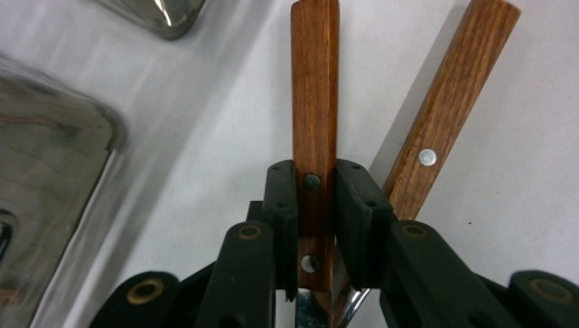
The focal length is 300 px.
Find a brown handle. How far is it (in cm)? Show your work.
Position in the image: (490, 17)
Edges: (427, 96), (465, 116)
Apparent size = sqrt((465 - 427)**2 + (116 - 96)**2) = 43 px
Actual size ~ 1.4 cm
Distance from the camera = focal length * actual size / apparent size = 300 * 1.4 / 43 = 9.8 cm
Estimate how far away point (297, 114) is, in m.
0.084
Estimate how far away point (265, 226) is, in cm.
6.9
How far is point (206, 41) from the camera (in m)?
0.113
